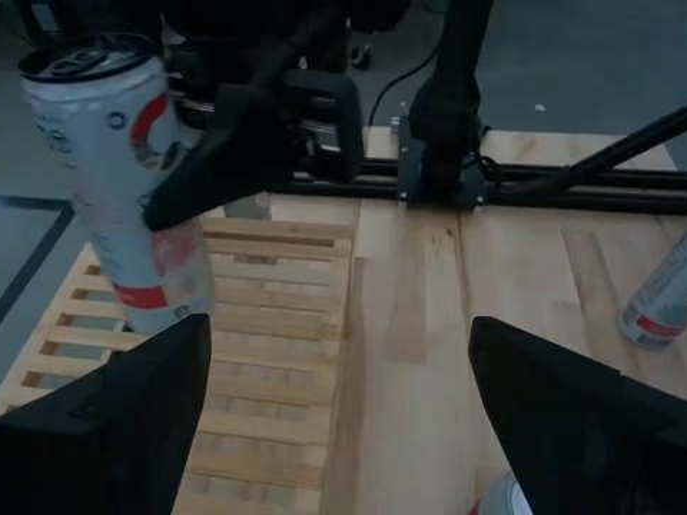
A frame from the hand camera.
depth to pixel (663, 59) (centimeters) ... 277.5
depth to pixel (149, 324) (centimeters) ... 25.2
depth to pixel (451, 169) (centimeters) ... 66.4
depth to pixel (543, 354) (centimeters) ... 8.6
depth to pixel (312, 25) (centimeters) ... 27.4
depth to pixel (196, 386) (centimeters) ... 9.2
